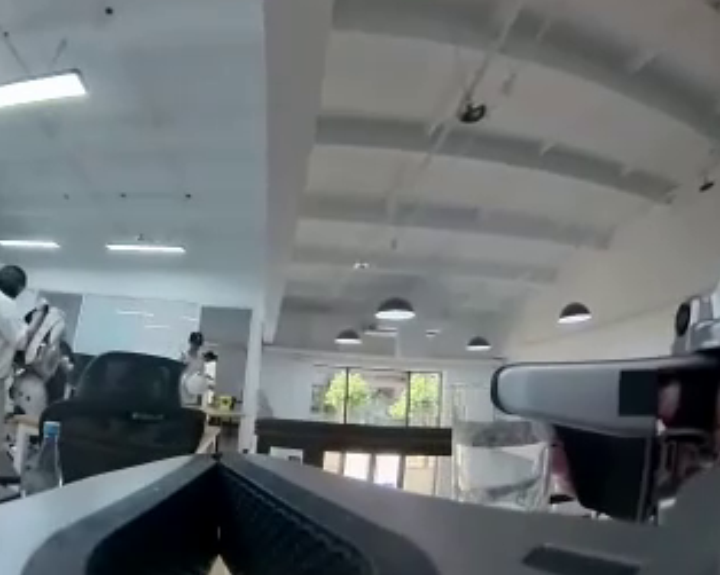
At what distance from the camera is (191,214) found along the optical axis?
4.852m

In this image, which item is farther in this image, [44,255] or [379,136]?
[44,255]

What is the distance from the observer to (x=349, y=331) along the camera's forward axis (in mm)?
6008

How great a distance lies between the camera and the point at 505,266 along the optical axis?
6748 millimetres

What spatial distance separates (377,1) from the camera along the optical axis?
2168 millimetres

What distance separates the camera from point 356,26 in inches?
86.62

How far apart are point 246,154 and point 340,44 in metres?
1.708

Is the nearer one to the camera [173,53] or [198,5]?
[198,5]

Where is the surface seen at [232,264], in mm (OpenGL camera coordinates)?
(-2069, 393, -5486)

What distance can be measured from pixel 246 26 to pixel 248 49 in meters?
0.229

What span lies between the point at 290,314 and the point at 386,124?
3.573 meters

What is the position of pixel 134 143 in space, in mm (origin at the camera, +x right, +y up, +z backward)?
(-2413, 1709, -3144)

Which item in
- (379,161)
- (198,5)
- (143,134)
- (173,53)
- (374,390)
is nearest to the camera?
(198,5)

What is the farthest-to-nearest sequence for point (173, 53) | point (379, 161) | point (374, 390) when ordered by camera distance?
point (374, 390) → point (379, 161) → point (173, 53)

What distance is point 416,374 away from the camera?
19.986 feet

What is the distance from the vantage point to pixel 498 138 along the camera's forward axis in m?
3.962

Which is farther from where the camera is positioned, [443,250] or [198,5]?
[443,250]

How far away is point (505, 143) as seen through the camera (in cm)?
404.0

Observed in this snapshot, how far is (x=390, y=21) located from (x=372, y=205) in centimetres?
288.8

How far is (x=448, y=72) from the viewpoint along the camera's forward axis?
300.4 centimetres

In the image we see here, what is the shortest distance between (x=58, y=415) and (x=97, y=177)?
14.689 feet

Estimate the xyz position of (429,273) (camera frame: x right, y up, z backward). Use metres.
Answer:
(1.194, 0.232, -6.267)

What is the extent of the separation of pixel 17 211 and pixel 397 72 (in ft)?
20.215
